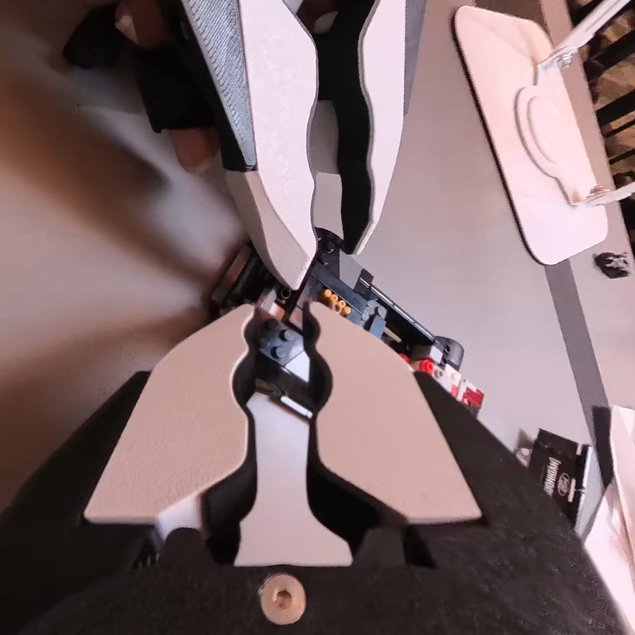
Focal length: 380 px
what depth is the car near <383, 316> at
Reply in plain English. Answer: From the lens, the car near <383, 316> is about 19 cm away.
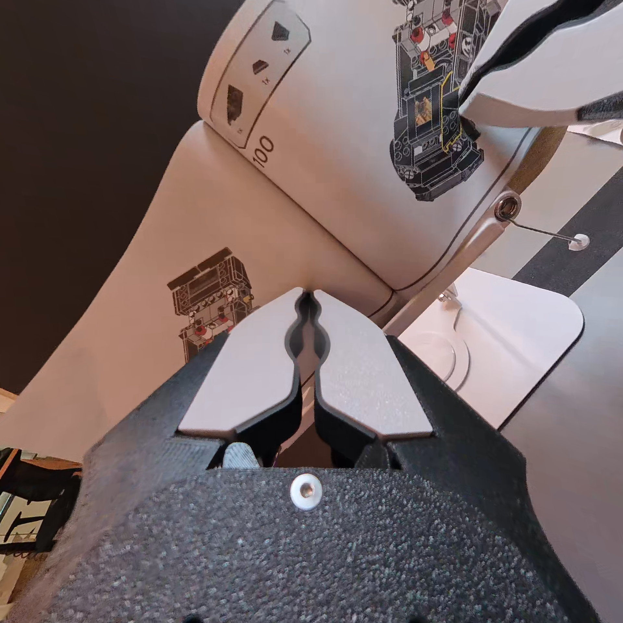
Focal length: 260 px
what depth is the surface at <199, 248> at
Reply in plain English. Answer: From the lens, the surface at <199, 248> is about 13 cm away.
